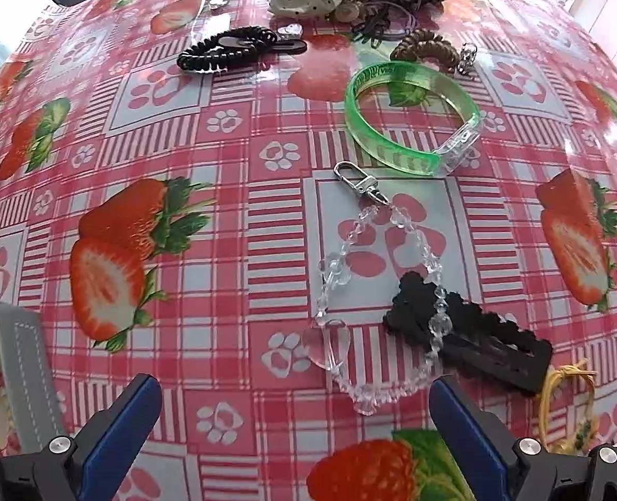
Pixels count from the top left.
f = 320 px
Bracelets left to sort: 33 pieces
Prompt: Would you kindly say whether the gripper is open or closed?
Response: The gripper is open.

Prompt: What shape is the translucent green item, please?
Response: It is a rounded ring shape, like a hoop.

Prompt: Of the two, the spot at pixel (198, 176) and the black scalloped hair clip @ (473, 340), which one is farther back?
Response: the spot at pixel (198, 176)

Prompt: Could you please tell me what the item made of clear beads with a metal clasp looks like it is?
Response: A beaded strap or bracelet

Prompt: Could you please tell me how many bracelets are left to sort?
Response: There are 33 pieces left to sort.

